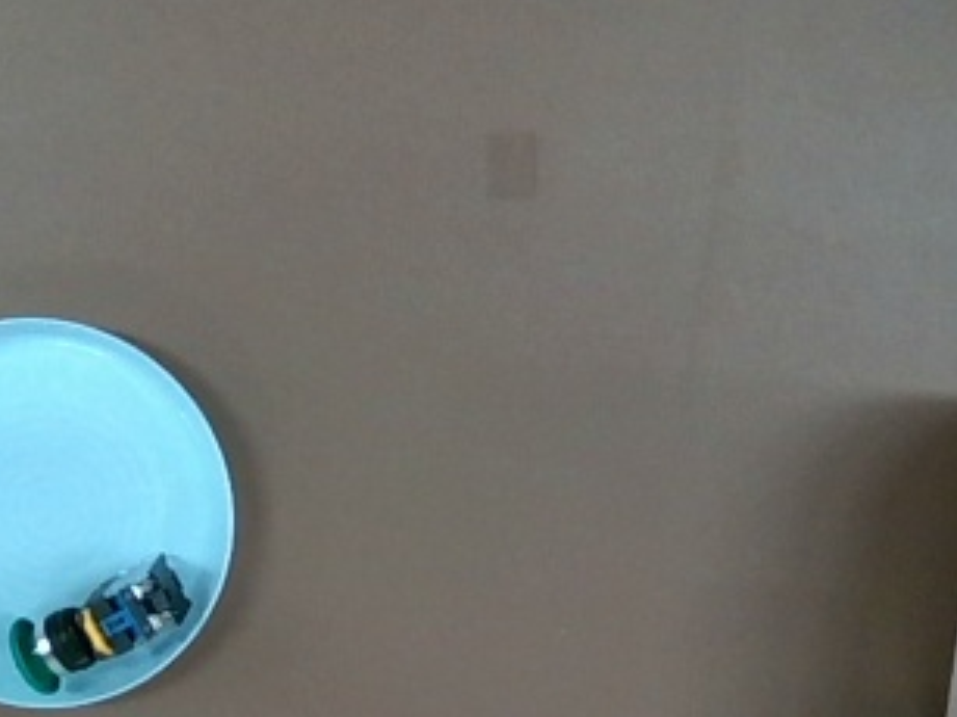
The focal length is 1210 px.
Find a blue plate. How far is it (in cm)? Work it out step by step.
Position in the image: (32, 459)
Edges: (38, 319), (38, 706)
Size in pixels = 706 - 319 = 387 px
Real size ≈ 18.2 cm
Distance from the camera = focal length · real size / size in pixels = 1210 · 18.2 / 387 = 56.9 cm
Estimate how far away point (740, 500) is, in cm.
56.6
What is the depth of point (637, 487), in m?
0.57
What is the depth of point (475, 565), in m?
0.57
